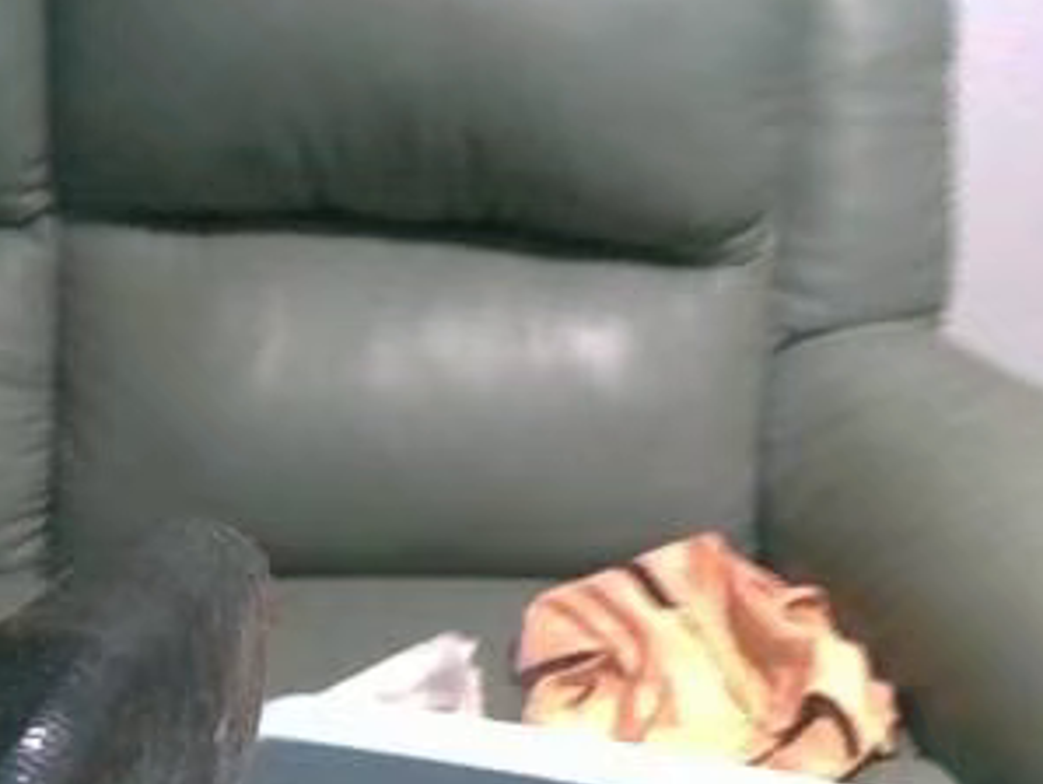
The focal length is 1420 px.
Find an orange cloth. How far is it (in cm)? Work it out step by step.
Location: (684, 649)
Endpoints: (525, 610), (873, 674)
Apparent span = sqrt((873 - 525)^2 + (674 - 610)^2) = 354 px
Actual span: about 21.5 cm
Distance = focal length * actual span / apparent span = 1420 * 21.5 / 354 = 86.2 cm
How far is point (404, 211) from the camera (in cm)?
98.2
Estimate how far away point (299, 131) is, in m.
0.937
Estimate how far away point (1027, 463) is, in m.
0.889
